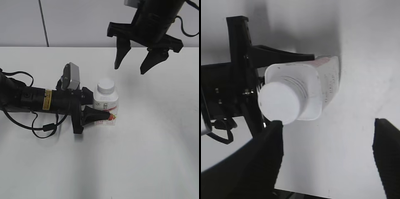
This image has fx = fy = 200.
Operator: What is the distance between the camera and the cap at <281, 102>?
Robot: about 170 mm
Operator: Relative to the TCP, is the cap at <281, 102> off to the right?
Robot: no
